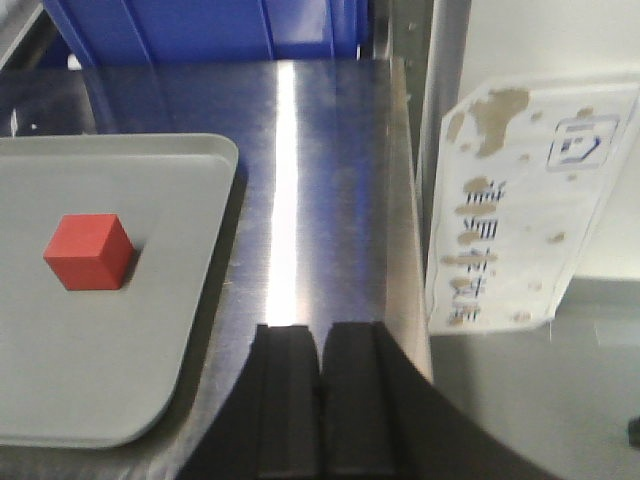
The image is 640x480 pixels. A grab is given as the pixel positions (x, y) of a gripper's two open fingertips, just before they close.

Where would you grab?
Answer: [[42, 277], [151, 248]]

